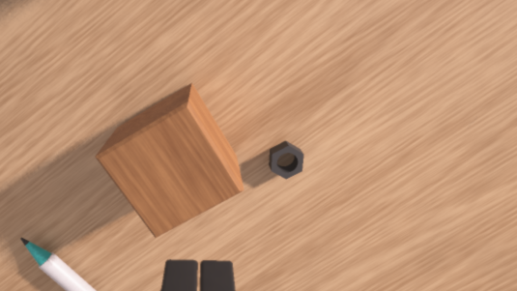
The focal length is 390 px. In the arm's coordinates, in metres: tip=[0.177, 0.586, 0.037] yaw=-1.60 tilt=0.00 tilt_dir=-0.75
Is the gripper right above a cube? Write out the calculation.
Cube: at (172, 161)
Going straight down, the gripper lands at: (200, 194)
Offset right in the image: about -0.011 m
Offset up in the image: about 0.014 m
Image right, in the arm's axes = (cos(yaw), sin(yaw)) = (cos(-1.60), sin(-1.60)) = (-0.029, -1.000)
Image up, in the arm's axes = (-sin(yaw), cos(yaw)) = (1.000, -0.029)
Move = offset right * image right + offset up * image up = -0.011 * (-0.029, -1.000) + 0.014 * (1.000, -0.029) = (0.014, 0.011) m
Target = tip + move = (0.177, 0.586) + (0.014, 0.011) = (0.191, 0.597) m
Distance to move = sqrt(0.014^2 + 0.011^2) = 0.018 m
Lined up (within 0.02 m)? 0.018 < 0.02, so yes
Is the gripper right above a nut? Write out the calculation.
Nut: at (289, 168)
Going straight down, the gripper lands at: (200, 194)
Offset right in the image: about 0.046 m
Offset up in the image: about -0.004 m
Image right, in the arm's axes = (cos(yaw), sin(yaw)) = (cos(-1.60), sin(-1.60)) = (-0.029, -1.000)
Image up, in the arm's axes = (-sin(yaw), cos(yaw)) = (1.000, -0.029)
Move = offset right * image right + offset up * image up = 0.046 * (-0.029, -1.000) + (-0.004) * (1.000, -0.029) = (-0.005, -0.046) m
Target = tip + move = (0.177, 0.586) + (-0.005, -0.046) = (0.172, 0.540) m
Distance to move = sqrt((-0.005)^2 + (-0.046)^2) = 0.046 m
Lined up (within 0.02 m)? 0.046 >= 0.02, so no
